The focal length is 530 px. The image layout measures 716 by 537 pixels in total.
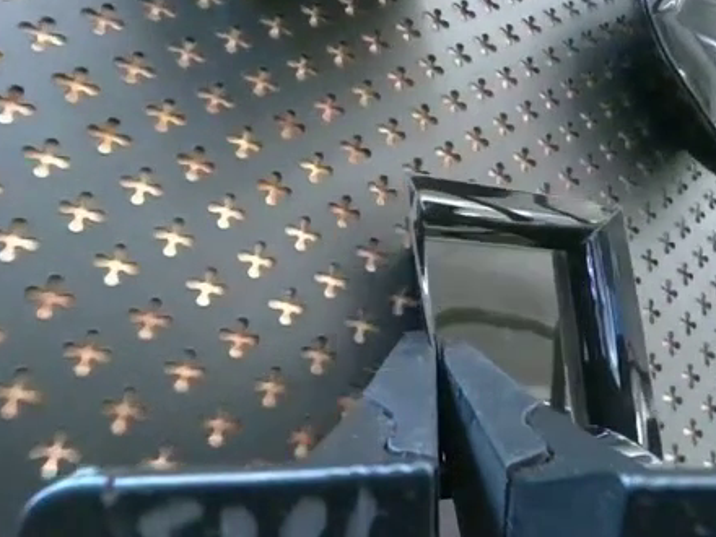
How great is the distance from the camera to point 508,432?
0.07 m

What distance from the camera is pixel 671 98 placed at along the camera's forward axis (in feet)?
0.49

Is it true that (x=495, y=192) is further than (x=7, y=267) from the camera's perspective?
Yes

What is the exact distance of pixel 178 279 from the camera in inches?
3.95

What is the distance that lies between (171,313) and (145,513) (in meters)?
0.07

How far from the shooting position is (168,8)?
0.11m

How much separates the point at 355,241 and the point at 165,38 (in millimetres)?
58

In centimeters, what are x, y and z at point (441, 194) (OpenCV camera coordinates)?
(1.9, -1.7, 11.7)

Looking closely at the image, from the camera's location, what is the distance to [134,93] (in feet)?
0.35

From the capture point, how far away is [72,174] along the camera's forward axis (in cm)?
9.8

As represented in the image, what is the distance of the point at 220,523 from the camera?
0.120ft

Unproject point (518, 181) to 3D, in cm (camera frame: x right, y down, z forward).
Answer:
(4.3, -2.4, 14.0)

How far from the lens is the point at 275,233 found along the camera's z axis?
0.11 meters

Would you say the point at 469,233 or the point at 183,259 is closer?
the point at 183,259

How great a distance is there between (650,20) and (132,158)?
0.14 metres

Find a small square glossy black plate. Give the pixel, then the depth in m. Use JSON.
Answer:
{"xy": [521, 321], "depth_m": 0.127}

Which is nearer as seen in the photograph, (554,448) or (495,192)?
(554,448)

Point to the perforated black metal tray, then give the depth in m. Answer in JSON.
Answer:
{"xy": [113, 213], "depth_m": 0.099}
